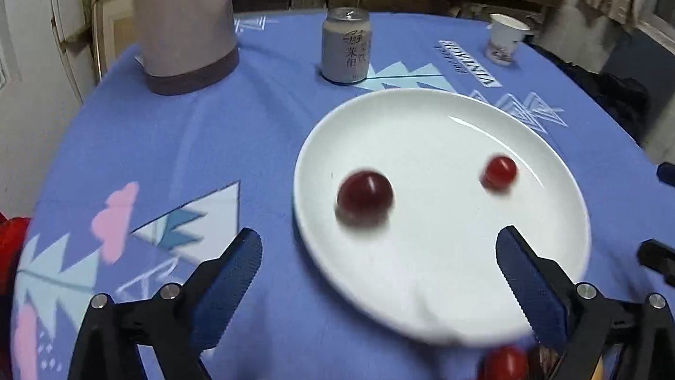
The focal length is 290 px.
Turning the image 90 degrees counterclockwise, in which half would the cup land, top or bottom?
top
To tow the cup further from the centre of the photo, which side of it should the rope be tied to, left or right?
right
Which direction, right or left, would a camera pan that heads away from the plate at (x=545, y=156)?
left
